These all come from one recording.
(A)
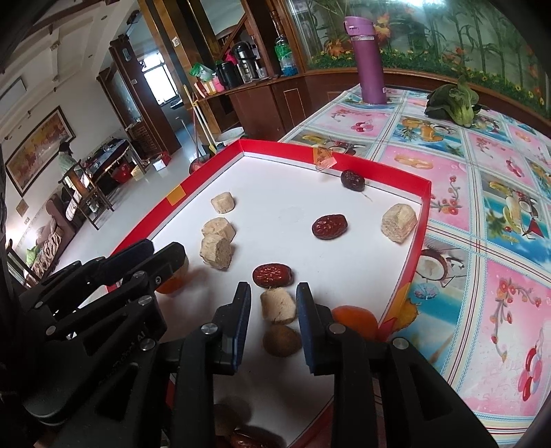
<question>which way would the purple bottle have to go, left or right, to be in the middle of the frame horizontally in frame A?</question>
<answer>left</answer>
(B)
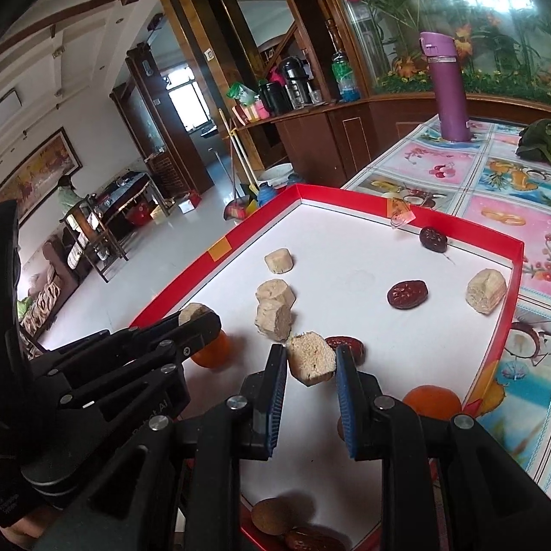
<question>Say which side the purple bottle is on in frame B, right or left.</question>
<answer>right</answer>
